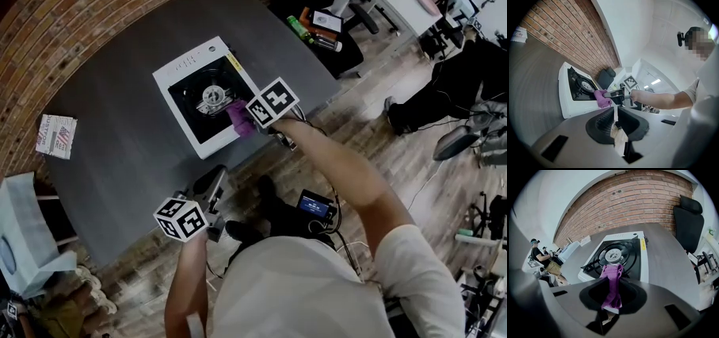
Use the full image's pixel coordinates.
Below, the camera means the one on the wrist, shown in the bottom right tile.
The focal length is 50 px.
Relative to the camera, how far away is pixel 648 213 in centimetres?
42.4

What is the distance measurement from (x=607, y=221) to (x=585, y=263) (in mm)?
676

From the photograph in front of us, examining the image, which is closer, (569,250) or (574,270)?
(574,270)

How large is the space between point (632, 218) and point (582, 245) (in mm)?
798

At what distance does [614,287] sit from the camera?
0.10m

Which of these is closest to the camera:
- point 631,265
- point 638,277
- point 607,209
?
point 638,277

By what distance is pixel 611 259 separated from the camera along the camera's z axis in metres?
0.19

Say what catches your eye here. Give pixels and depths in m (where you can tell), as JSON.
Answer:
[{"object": "brick wall", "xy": [640, 200]}, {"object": "black office chair", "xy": [688, 219]}, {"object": "cloth", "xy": [611, 272], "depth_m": 0.098}]

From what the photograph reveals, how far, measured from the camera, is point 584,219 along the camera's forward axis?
701 millimetres

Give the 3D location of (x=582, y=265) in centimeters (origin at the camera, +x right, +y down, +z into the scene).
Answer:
(-24.4, 9.6, 35.6)

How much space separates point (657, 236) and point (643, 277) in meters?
0.38

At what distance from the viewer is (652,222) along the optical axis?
0.47 meters

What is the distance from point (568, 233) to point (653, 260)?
1819 mm

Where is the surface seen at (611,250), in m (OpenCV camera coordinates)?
(-0.008, -0.010, 0.221)

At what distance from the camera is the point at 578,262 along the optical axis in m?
0.40

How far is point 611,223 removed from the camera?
667 mm

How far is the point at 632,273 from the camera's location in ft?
0.41

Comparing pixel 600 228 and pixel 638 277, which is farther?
pixel 600 228
